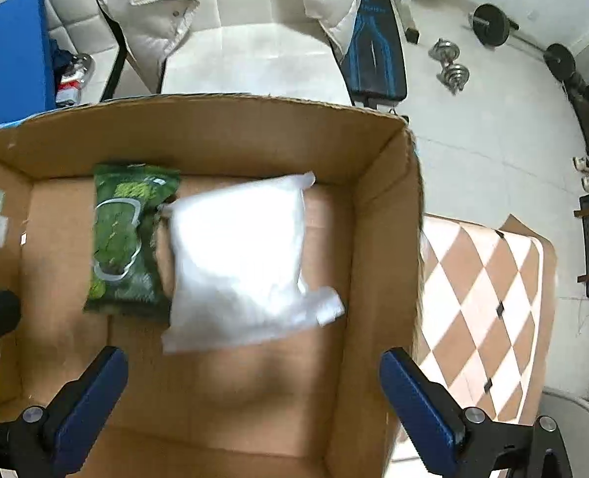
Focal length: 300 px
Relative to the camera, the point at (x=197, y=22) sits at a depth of 0.563 m.
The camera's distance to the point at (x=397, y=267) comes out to 0.163 m.
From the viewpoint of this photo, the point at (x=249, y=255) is 0.178 m away.
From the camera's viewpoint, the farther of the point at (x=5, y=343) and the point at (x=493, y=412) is the point at (x=493, y=412).
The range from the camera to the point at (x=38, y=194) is 0.219 m.
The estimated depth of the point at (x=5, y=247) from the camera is 0.185 m.
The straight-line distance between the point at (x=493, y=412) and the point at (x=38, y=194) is 0.541 m.
